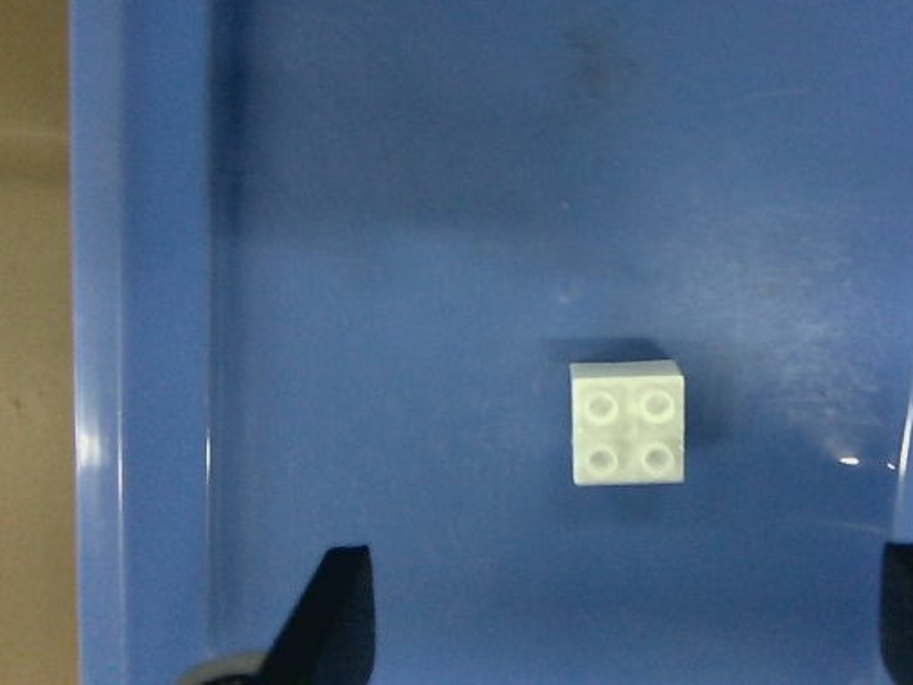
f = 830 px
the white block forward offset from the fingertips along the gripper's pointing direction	10.8 cm
